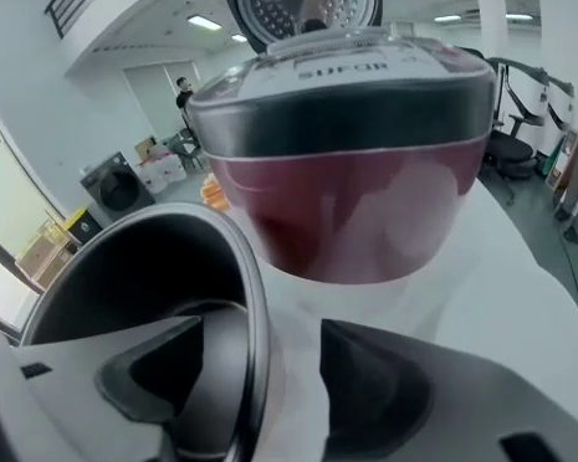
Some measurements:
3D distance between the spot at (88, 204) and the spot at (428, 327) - 3.18 meters
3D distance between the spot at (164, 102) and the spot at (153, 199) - 2.88 meters
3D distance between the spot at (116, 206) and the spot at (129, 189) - 0.30 meters
